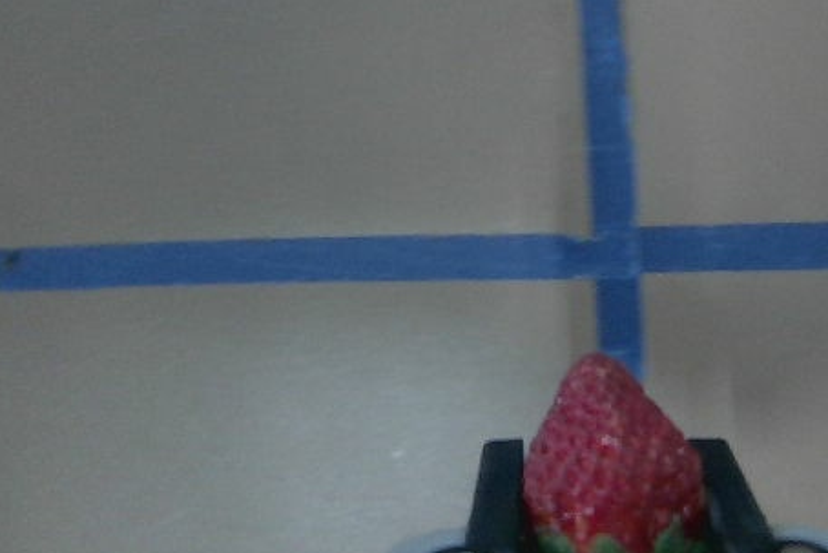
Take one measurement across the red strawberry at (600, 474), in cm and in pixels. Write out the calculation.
Actual span ≈ 2.9 cm
Edge pixels: (525, 478), (701, 469)
Span in pixels = √((701 − 525)² + (478 − 469)²) = 176 px
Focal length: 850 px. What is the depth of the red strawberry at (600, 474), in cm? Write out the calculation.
Distance = focal length × actual span / span in pixels = 850 × 2.9 / 176 = 14.0 cm
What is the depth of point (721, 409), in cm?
17.8
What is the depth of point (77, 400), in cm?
19.5
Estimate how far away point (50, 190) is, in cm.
19.0
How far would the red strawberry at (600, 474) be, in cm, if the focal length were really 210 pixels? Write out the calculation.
Distance = focal length × actual span / span in pixels = 210 × 2.9 / 176 = 3.5 cm
